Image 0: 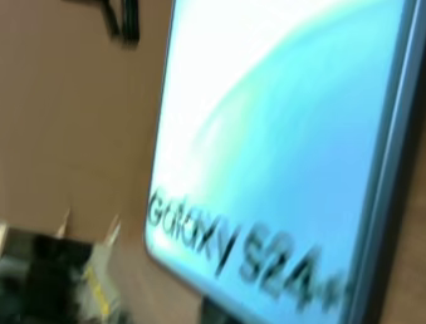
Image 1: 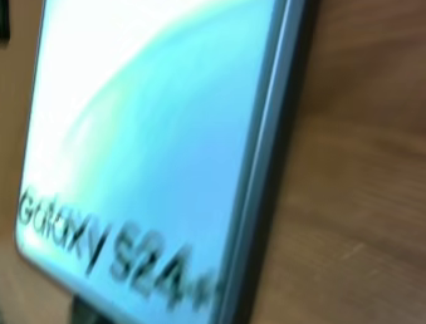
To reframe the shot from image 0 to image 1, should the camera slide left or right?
right
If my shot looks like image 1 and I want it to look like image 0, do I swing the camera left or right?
left
